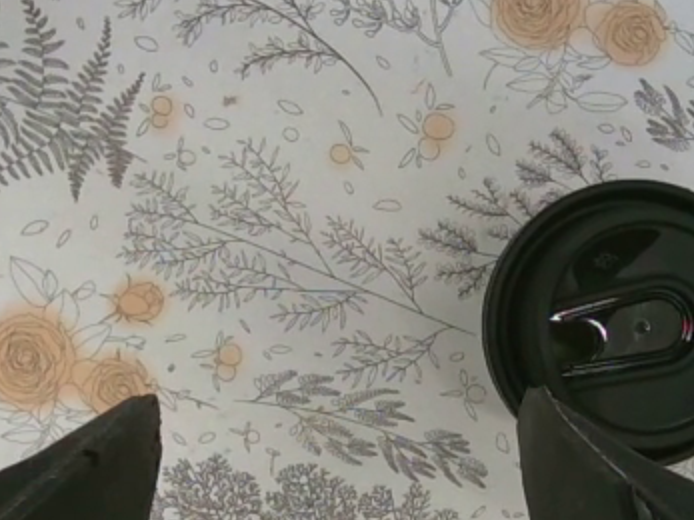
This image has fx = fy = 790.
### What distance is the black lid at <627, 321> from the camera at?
23.0 cm.

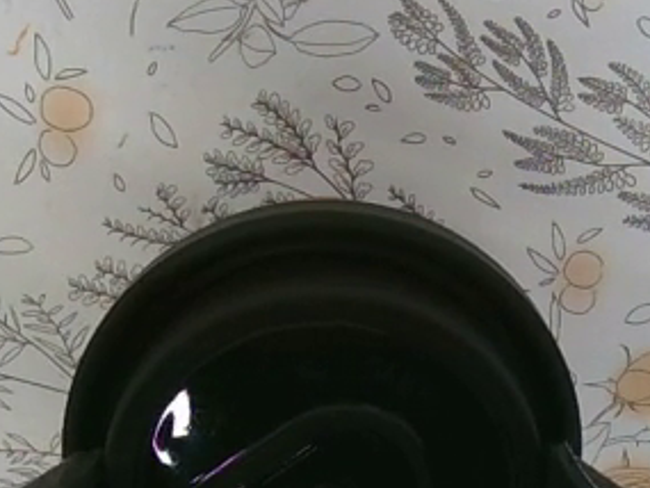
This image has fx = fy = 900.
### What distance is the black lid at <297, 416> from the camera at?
13.1 cm.

